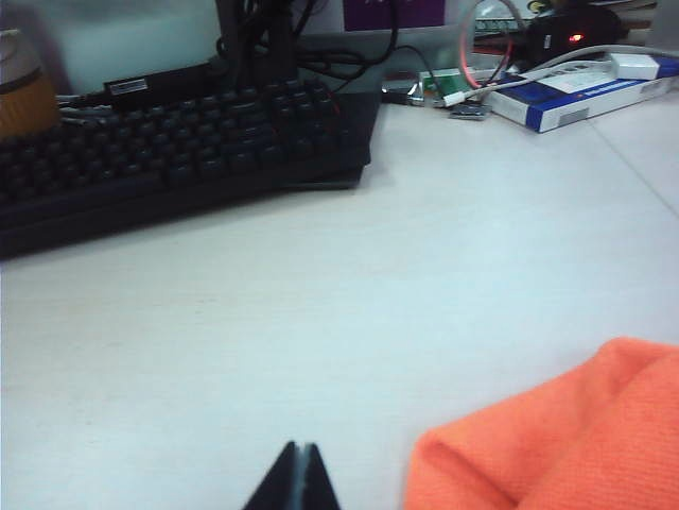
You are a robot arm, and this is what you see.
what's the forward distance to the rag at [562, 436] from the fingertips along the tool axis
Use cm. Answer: Around 8.0 cm forward.
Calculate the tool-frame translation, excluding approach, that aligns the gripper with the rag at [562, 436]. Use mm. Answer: Shift 100 mm right and 88 mm down.
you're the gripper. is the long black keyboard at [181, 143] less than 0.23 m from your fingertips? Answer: no
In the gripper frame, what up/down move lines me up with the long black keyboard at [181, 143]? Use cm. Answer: Shift 3.5 cm down.
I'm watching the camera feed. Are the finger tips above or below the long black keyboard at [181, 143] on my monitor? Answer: The finger tips appear below the long black keyboard at [181, 143] in the photo.
